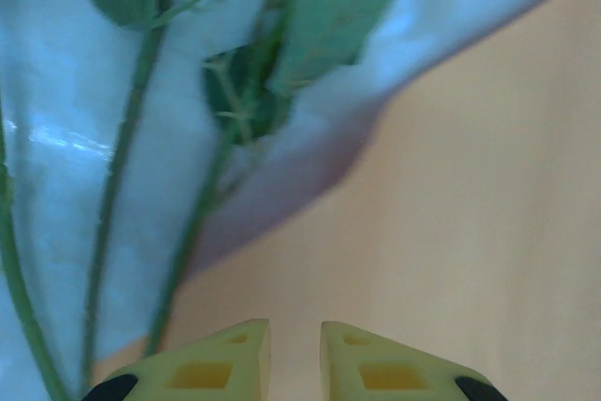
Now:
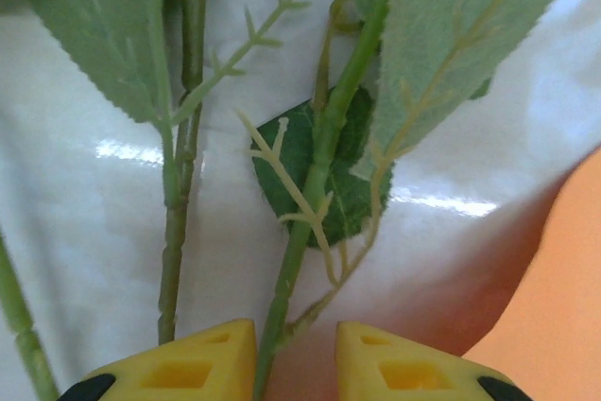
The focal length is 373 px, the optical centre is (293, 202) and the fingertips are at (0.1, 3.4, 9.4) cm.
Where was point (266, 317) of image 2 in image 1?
[200, 187]
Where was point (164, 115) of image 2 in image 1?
[145, 19]
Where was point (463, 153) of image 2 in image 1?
[335, 102]
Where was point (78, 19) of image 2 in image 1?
out of view
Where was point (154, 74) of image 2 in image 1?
out of view
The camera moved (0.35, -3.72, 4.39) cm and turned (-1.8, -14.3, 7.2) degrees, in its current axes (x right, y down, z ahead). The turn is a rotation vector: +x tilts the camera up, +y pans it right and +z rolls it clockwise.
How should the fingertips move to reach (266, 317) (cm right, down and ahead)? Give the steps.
Match in image 1: (200, 187)
Lens distortion: small
With the camera's turn undone = (200, 187) rotated by (1.8, 14.3, -7.2) degrees = (293, 182)
Disparity in y = 182 - 317 = -135 px
Pixels from centre = 182 - 202 = -20 px
Depth = (focal length * move down - pixels from centre * move ahead) / disparity = (373 * (-3.72) - (-20) * 4.39) / (-135) = (-1387.56 - (-87.8)) / (-135) = -1299.76 / (-135) = 9.6 cm
Right of the camera = (x - centre x) * depth / focal length = (266 - 293) * 9.6 / 373 = -0.7 cm
Down from the camera = (y - centre y) * depth / focal length = (317 - 202) * 9.6 / 373 = 3.0 cm
From the fingertips = (right, down, depth) - fingertips = (-0.7, 3.0, 9.6) - (0.1, 3.4, 9.4) = (-0.8, -0.4, 0.2) cm
If I closed now, would that point be between the fingertips? yes
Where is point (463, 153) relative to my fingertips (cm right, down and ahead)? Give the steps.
Match in image 1: (335, 102)
Lens distortion: small
With the camera's turn undone = (335, 102) rotated by (1.8, 14.3, -7.2) degrees = (420, 72)
Disparity in y = 72 - 153 = -81 px
Pixels from centre = 72 - 202 = -130 px
Depth = (focal length * move down - pixels from centre * move ahead) / disparity = (373 * (-3.72) - (-130) * 4.39) / (-81) = (-1387.56 - (-570.7)) / (-81) = -816.86 / (-81) = 10.1 cm
Right of the camera = (x - centre x) * depth / focal length = (463 - 293) * 10.1 / 373 = 4.6 cm
Down from the camera = (y - centre y) * depth / focal length = (153 - 202) * 10.1 / 373 = -1.3 cm
From the fingertips = (right, down, depth) - fingertips = (4.6, -1.3, 10.1) - (0.1, 3.4, 9.4) = (4.5, -4.7, 0.7) cm
If I closed now, would that point be between the fingertips? no
